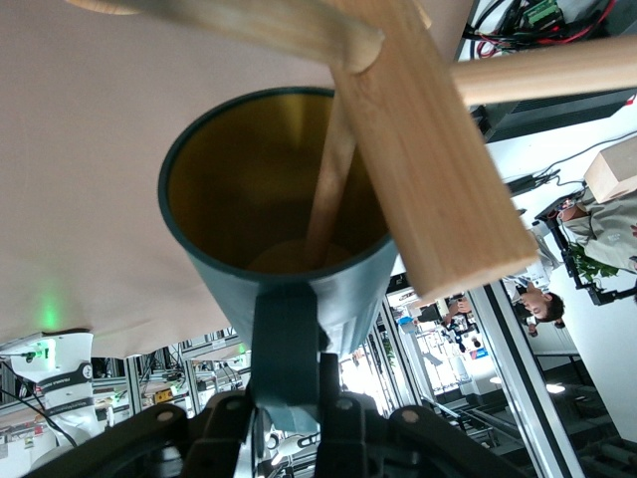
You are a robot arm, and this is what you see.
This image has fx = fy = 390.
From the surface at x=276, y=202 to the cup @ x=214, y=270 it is eight centimetres.
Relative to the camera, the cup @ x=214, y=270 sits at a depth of ten centimetres.
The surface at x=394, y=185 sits eight centimetres from the camera.
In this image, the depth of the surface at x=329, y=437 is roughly ten centimetres.
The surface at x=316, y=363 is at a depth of ten centimetres.
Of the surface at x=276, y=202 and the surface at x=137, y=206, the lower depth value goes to the surface at x=276, y=202.
